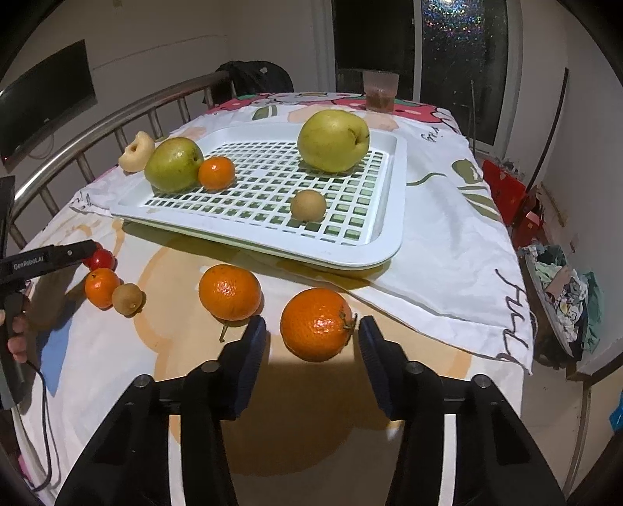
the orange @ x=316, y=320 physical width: 3.9 cm
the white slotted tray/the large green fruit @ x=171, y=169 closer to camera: the white slotted tray
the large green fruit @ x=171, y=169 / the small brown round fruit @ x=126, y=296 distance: 14.2 cm
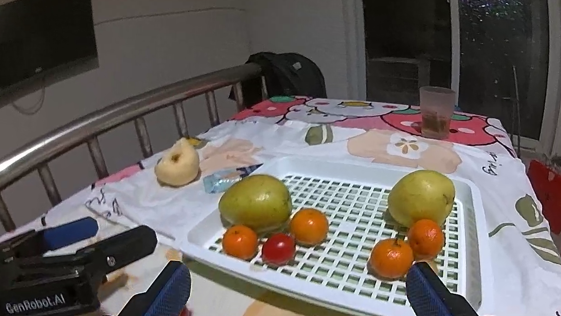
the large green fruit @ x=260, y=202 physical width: 7.6 cm
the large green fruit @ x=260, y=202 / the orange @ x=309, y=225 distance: 5.5 cm
